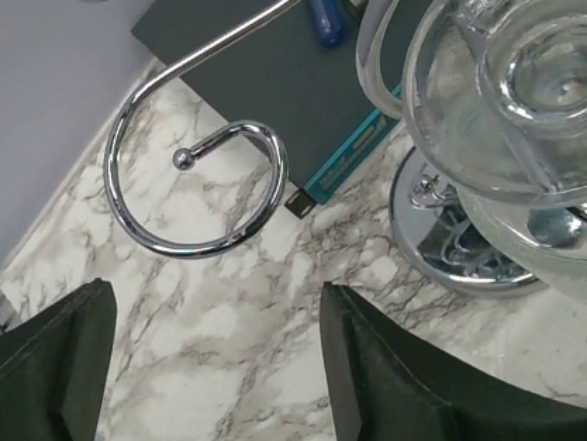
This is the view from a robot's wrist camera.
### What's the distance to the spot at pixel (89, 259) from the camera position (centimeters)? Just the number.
58

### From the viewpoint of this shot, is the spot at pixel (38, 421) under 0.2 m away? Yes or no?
Yes

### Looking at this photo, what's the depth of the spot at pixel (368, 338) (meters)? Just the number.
0.10

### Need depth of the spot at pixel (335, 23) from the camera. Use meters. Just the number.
0.47

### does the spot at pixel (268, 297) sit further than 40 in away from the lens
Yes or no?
No

